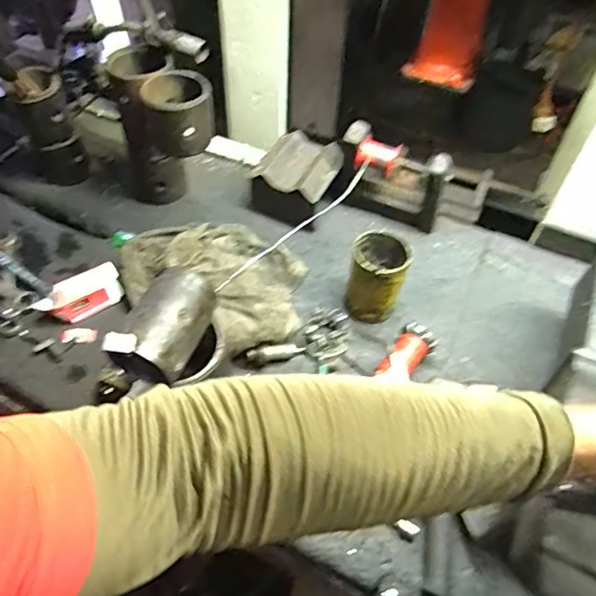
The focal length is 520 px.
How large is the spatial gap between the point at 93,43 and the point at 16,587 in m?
0.84

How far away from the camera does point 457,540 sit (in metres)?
0.55

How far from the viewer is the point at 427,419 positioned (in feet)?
0.87

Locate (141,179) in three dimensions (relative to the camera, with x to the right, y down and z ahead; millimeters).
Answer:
(-262, -197, 867)

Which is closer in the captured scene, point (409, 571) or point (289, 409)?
point (289, 409)

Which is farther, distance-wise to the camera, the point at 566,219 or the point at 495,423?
the point at 566,219

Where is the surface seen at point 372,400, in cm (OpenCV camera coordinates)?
(3.8, 5.2, 26.5)

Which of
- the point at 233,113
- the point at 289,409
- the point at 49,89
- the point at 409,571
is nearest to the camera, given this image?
the point at 289,409

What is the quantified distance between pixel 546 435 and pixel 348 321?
0.47 m

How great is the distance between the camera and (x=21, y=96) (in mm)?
776

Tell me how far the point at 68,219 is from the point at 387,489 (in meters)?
0.81

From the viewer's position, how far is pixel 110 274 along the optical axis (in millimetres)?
747

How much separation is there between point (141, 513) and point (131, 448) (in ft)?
0.09

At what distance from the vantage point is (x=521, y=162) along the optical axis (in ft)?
8.26

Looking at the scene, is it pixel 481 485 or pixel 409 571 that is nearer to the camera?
pixel 481 485

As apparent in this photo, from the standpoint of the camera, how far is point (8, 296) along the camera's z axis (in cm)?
77.2

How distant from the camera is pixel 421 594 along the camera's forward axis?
0.54 meters

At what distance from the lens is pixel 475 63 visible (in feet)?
3.28

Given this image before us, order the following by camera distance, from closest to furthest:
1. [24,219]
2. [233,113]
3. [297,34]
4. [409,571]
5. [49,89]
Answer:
[409,571] → [49,89] → [24,219] → [233,113] → [297,34]

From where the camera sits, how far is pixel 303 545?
56.8cm

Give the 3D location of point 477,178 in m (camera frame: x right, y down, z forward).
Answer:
(0.385, -0.257, 1.115)

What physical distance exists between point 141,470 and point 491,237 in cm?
78.2

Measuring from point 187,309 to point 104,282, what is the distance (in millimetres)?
261
